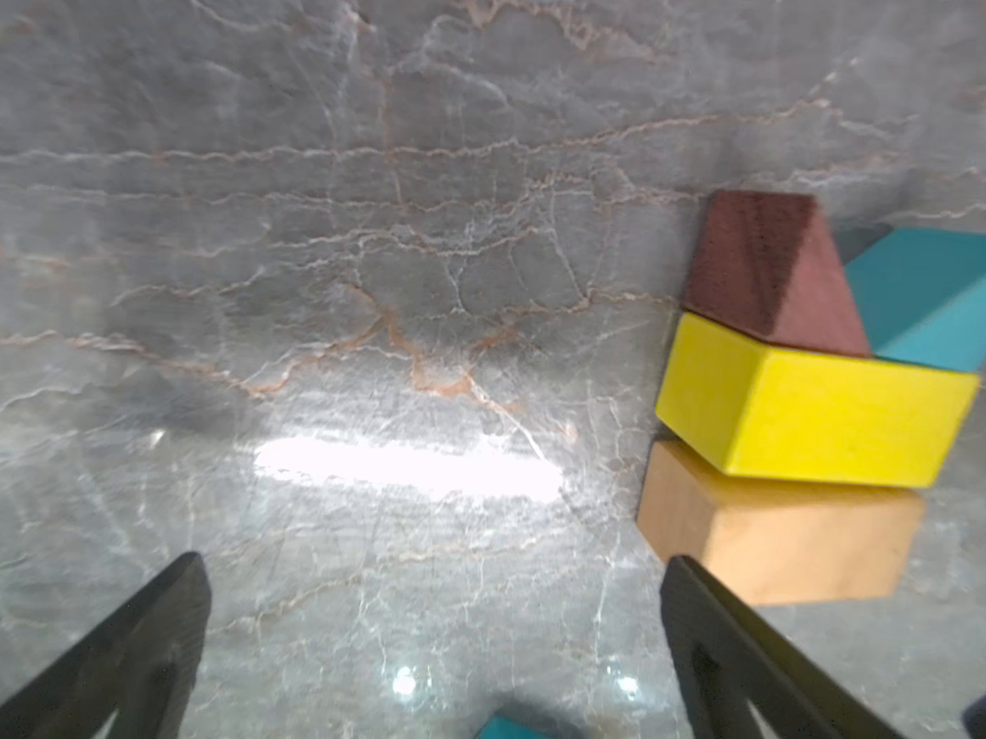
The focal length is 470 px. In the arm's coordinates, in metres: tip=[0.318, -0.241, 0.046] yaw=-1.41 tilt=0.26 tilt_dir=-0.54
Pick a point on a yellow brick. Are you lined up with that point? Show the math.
Yellow brick: at (787, 414)
Spot straight below the gripper: (407, 479)
Offset right in the picture ≈ 0.081 m
Offset up in the picture ≈ 0.026 m
Picture right, in the arm's axes = (cos(yaw), sin(yaw)) = (cos(-1.41), sin(-1.41)) = (0.160, -0.987)
Picture up, in the arm's axes = (-sin(yaw), cos(yaw)) = (0.987, 0.160)
Move = offset right × picture right + offset up × picture up = 0.081 × (0.160, -0.987) + 0.026 × (0.987, 0.160) = (0.039, -0.076) m
Goal = tip + move = (0.318, -0.241) + (0.039, -0.076) = (0.357, -0.317) m
Distance to move = √(0.039² + (-0.076)²) = 0.085 m
Lined up (within 0.02 m)? 0.085 ≥ 0.02, so no
